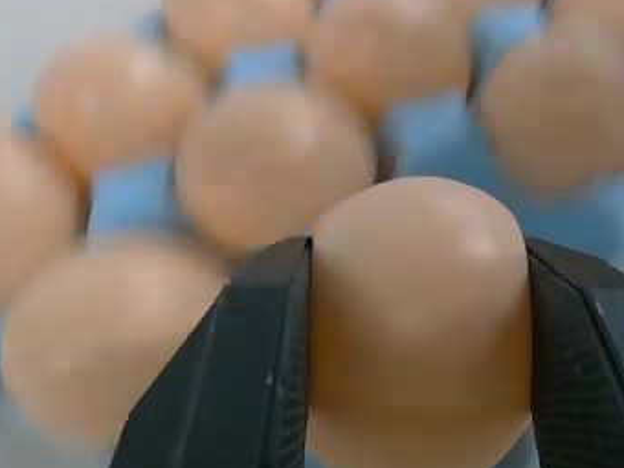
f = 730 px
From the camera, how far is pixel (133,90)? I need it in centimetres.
15.6 centimetres.
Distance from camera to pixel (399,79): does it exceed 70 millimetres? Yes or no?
Yes.
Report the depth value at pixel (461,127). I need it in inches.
5.9 inches.
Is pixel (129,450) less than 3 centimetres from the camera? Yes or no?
No.
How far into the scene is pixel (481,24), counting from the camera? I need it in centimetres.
17.4 centimetres.
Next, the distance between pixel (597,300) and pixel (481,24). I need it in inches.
4.7 inches.
